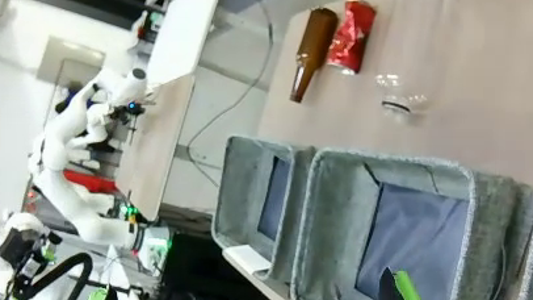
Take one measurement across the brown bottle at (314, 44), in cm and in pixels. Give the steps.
Actual size ≈ 19.6 cm
Edges: (295, 102), (327, 10)
Size in pixels = √((327 − 295)² + (102 − 10)²) = 97 px
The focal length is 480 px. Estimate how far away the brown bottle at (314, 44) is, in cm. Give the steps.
Depth = focal length × actual size ÷ size in pixels = 480 × 19.6 ÷ 97 = 97.0 cm
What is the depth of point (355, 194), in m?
0.664
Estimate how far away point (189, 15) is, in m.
2.197
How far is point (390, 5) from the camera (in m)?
0.745
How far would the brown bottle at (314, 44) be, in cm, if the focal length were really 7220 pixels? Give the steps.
Depth = focal length × actual size ÷ size in pixels = 7220 × 19.6 ÷ 97 = 1458.9 cm
